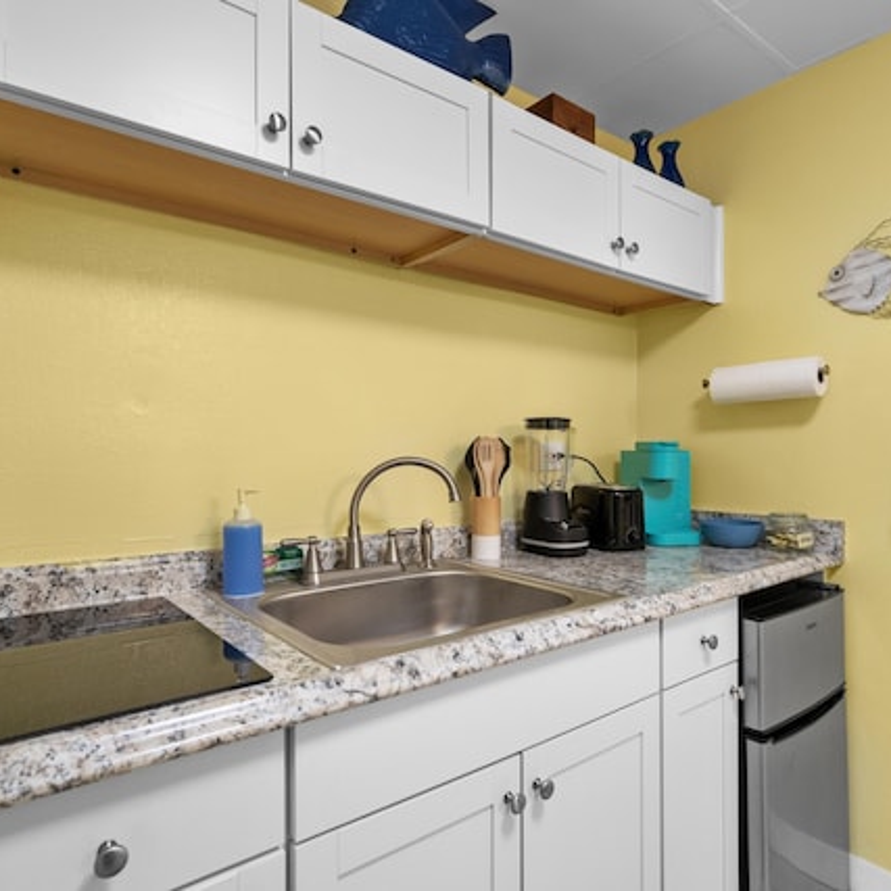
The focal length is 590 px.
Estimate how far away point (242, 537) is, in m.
1.17
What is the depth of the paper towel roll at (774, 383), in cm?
173.1
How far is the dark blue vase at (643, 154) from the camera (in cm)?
183.3
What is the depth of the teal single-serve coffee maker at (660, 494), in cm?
184.6
